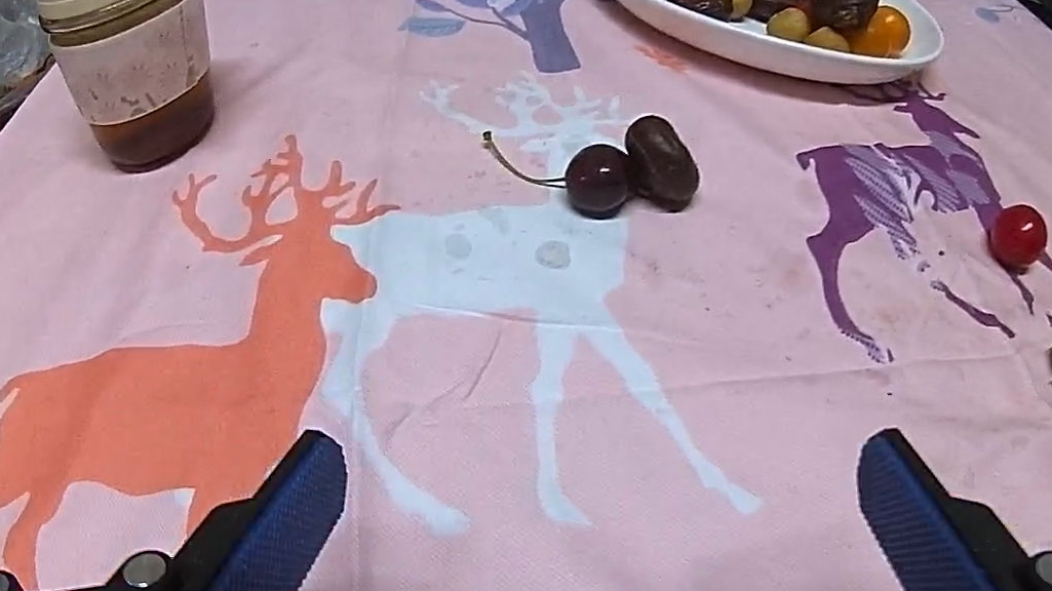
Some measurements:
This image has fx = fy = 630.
distance camera the oblong dark fruit seen at 662,163
A. 0.167 m
B. 0.246 m
C. 0.113 m
B.

need width of the oblong dark fruit seen at 662,163
A. 0.047 m
B. 0.146 m
C. 0.083 m
D. 0.026 m
D.

What distance is there between the oblong dark fruit seen at 662,163 and the small red fruit seen at 1016,233?
A. 0.096 m
B. 0.322 m
C. 0.176 m
D. 0.591 m
C.

Give the depth of the small red fruit seen at 1016,233 relative to the camera.
A. 0.412 m
B. 0.254 m
B.

